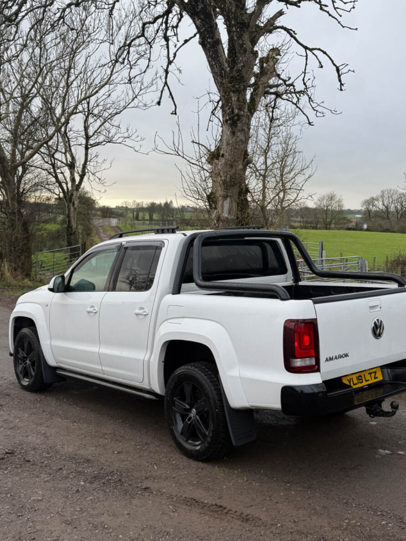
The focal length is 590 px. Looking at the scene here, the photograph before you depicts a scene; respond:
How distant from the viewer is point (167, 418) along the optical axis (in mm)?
5248

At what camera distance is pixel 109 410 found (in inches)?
257

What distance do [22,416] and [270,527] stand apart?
3.32 meters

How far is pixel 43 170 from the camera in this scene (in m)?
23.9

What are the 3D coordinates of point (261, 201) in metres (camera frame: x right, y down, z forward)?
(1.91, -2.26, 18.75)

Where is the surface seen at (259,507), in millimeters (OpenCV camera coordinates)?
(395, 1615, 4212)

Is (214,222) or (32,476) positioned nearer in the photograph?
(32,476)

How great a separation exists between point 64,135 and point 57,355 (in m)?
19.8

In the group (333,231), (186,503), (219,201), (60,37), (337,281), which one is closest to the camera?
(186,503)

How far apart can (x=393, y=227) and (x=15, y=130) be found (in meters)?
43.2

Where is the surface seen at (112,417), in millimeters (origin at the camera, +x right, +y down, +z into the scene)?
(-919, 1492, 6278)

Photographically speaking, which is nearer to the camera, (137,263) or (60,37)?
(137,263)

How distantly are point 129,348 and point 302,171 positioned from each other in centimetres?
1555

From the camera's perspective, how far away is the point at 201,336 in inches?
187

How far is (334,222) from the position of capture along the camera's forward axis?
47350 millimetres

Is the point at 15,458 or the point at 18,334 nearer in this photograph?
the point at 15,458

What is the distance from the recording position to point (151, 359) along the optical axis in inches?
212

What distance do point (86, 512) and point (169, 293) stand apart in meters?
1.89

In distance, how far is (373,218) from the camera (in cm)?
5593

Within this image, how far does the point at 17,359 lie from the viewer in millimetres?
7535

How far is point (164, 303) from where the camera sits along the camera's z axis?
527 centimetres

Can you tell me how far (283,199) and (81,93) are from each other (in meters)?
9.50

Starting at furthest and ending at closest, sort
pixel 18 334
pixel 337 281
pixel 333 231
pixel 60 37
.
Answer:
pixel 333 231
pixel 60 37
pixel 18 334
pixel 337 281
